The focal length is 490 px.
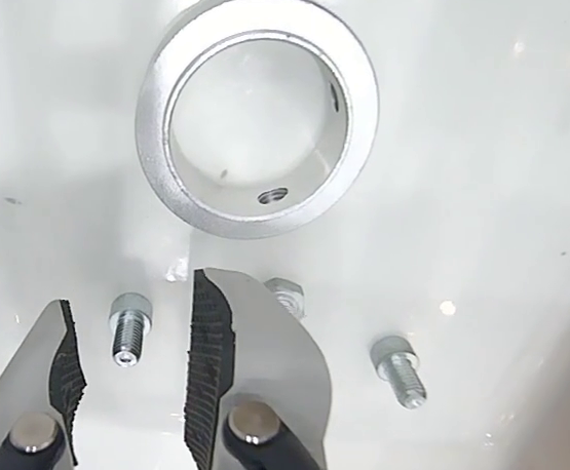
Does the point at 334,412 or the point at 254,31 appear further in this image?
the point at 334,412

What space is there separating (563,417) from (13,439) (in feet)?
0.535

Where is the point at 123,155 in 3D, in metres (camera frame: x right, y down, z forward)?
(-0.040, -0.020, 0.118)

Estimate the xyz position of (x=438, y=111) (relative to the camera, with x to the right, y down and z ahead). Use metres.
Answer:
(0.033, -0.028, 0.125)

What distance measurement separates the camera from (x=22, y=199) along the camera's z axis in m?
0.119

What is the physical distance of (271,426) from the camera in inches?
3.30

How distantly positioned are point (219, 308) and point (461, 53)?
0.076m

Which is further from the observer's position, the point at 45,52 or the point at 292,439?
the point at 45,52

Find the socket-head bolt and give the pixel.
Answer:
(124,328)

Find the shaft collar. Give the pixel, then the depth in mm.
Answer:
[255,112], 119 mm

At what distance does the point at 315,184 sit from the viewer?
11.7cm

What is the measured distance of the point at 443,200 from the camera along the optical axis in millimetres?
136

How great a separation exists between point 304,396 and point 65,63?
87 mm

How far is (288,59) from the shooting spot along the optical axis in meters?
0.115

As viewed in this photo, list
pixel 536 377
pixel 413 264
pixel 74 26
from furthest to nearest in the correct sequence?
1. pixel 536 377
2. pixel 413 264
3. pixel 74 26

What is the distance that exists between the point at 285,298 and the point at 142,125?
2.43 inches

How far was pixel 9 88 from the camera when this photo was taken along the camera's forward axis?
10.7 centimetres

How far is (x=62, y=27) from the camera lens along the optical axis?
10.3 cm

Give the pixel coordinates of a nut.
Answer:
(288, 290)

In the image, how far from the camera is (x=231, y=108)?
0.386 ft
